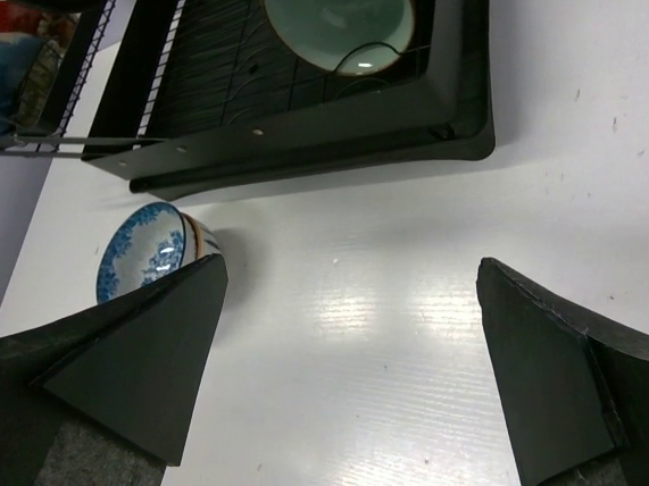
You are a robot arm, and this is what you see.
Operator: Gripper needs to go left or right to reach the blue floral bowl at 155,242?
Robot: Left
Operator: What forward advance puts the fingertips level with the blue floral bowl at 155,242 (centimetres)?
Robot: 19.1 cm
